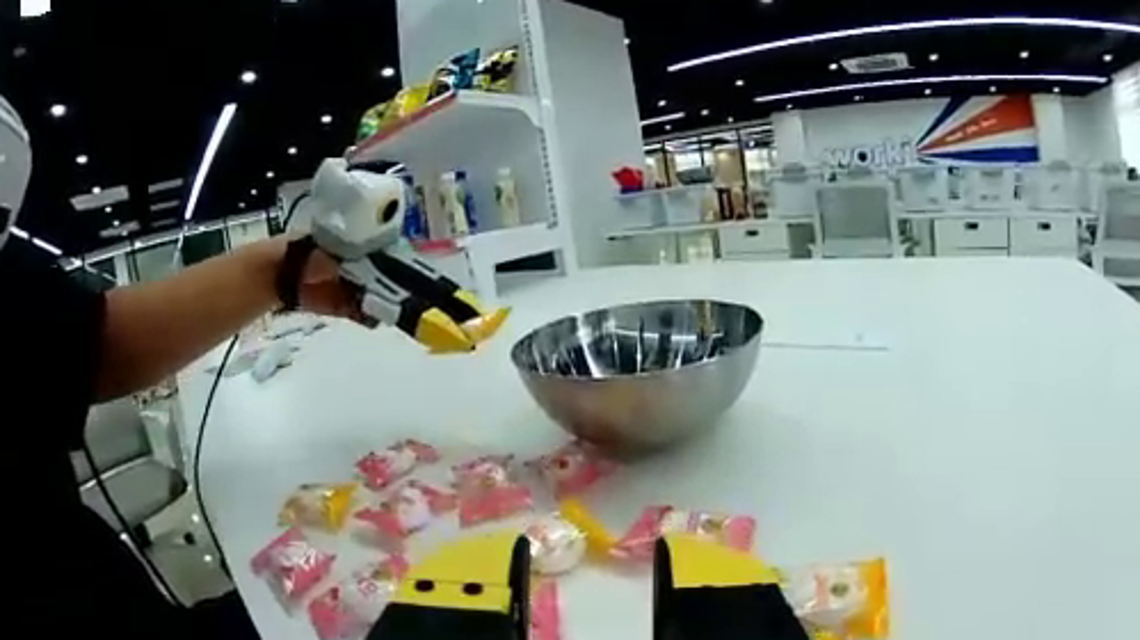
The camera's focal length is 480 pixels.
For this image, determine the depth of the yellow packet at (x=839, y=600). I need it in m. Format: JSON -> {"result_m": 0.165}
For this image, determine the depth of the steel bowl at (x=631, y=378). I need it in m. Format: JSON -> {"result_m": 0.288}
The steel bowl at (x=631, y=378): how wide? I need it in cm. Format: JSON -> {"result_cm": 15.8}
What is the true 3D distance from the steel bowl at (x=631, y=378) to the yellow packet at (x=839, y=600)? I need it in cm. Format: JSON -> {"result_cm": 17.4}
